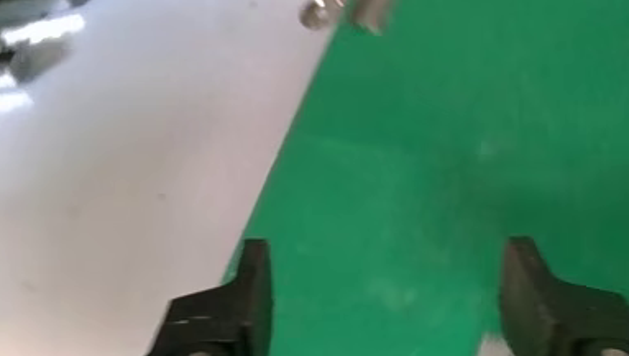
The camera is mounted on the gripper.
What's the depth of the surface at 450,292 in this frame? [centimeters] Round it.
26 centimeters.
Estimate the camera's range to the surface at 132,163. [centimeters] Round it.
51 centimeters.
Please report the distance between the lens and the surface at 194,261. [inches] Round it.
18 inches.
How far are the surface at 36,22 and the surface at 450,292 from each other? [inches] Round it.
20 inches.
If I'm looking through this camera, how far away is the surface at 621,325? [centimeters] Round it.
13 centimeters.
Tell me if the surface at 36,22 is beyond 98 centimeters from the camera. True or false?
False.
